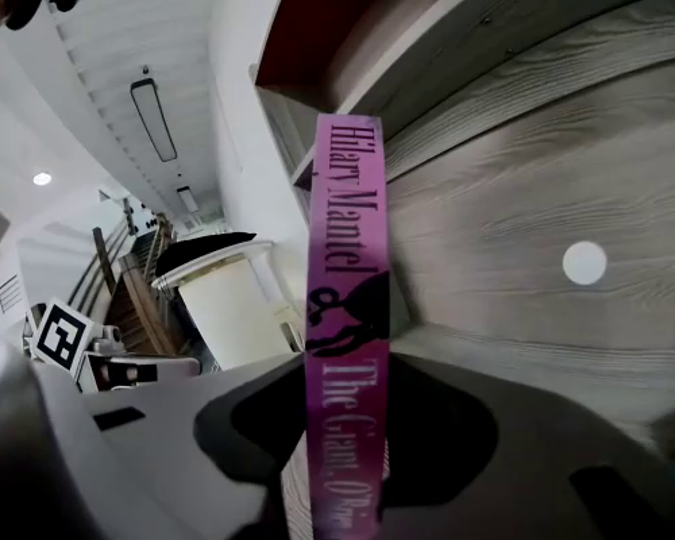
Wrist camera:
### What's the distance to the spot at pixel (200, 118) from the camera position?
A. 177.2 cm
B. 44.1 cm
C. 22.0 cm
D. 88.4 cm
A. 177.2 cm

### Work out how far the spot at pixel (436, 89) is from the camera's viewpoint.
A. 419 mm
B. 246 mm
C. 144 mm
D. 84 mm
C. 144 mm

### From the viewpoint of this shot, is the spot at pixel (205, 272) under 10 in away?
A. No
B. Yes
A. No

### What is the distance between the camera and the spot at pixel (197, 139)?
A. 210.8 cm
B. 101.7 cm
A. 210.8 cm

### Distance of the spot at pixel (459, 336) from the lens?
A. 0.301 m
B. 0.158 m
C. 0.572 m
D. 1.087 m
A. 0.301 m

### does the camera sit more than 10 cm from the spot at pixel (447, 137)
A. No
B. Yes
B. Yes

